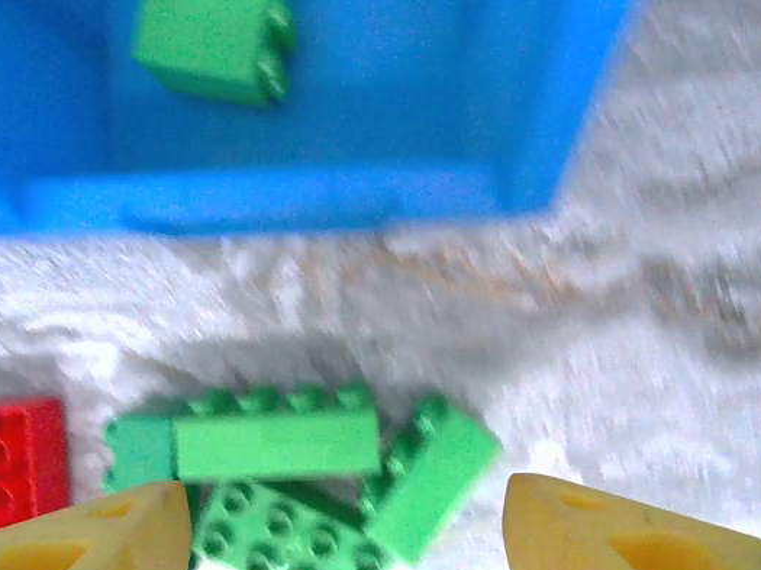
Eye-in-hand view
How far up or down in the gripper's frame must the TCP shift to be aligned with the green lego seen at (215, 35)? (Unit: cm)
Up: 6.9 centimetres.

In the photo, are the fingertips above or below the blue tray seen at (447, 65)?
Below.

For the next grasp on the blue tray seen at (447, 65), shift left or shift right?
Right.

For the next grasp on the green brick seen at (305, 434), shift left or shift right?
Left.

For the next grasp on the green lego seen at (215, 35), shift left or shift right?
Left.

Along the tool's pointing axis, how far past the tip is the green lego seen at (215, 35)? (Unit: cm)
11.9 centimetres.

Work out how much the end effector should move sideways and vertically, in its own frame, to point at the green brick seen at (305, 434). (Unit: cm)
Left: 1.2 centimetres, down: 4.3 centimetres.

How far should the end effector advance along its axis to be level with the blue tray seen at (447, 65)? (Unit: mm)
142 millimetres.

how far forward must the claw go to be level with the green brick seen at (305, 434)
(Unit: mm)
70 millimetres.

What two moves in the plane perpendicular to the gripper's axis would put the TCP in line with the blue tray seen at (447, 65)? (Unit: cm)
Right: 3.6 centimetres, up: 5.9 centimetres.

